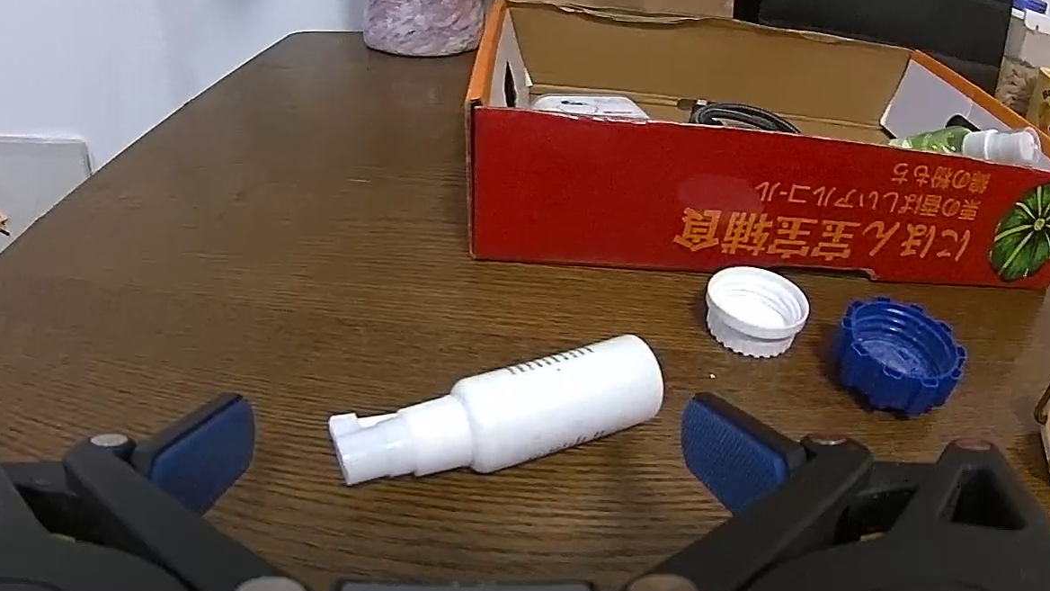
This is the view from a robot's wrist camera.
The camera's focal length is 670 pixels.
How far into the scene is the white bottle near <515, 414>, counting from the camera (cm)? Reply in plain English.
Relative to the camera, the white bottle near <515, 414> sits at a depth of 17.8 cm.
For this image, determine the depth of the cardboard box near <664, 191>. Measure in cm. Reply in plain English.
The cardboard box near <664, 191> appears at a camera distance of 25.8 cm.
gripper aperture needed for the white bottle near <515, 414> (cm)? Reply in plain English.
The white bottle near <515, 414> is approximately 2.7 cm in width.
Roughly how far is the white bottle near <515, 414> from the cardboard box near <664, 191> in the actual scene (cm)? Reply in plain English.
Taking depth into account, the white bottle near <515, 414> and the cardboard box near <664, 191> are 12.2 cm apart.
